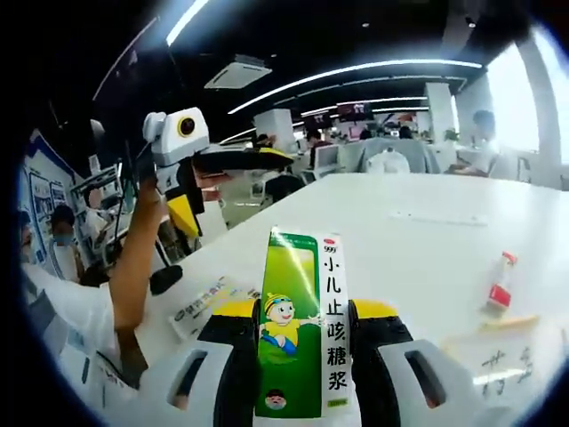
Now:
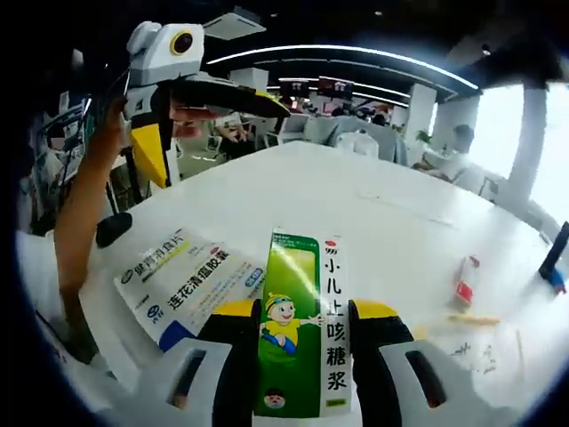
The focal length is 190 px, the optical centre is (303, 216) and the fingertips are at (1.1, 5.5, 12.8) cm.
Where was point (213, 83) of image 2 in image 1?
[223, 151]
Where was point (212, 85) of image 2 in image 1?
[223, 154]
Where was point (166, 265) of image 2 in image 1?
[212, 305]
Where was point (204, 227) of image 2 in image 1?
[243, 272]
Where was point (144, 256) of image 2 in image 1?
[194, 300]
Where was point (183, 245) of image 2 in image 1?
[226, 289]
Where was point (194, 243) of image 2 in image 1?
[234, 287]
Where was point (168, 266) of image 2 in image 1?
[213, 306]
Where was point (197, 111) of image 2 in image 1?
[219, 177]
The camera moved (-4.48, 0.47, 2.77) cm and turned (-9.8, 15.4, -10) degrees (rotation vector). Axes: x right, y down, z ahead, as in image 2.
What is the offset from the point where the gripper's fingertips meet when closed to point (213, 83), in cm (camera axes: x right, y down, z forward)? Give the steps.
Same point in image 1: (223, 151)
Lens distortion: too large to triangulate
Depth ≈ 14.9 cm
Right of the camera ≈ -9.6 cm
Down from the camera ≈ -14.4 cm
From the fingertips = (right, down, depth) − fingertips = (-9.6, -14.4, 14.9) − (1.1, 5.5, 12.8) = (-10.7, -19.9, 2.1) cm
Between the fingers? no
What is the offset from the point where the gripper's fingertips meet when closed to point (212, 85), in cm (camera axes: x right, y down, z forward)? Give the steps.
Same point in image 1: (223, 154)
Lens distortion: too large to triangulate
Depth ≈ 15.0 cm
Right of the camera ≈ -9.8 cm
Down from the camera ≈ -14.1 cm
From the fingertips = (right, down, depth) − fingertips = (-9.8, -14.1, 15.0) − (1.1, 5.5, 12.8) = (-10.9, -19.6, 2.2) cm
Between the fingers? no
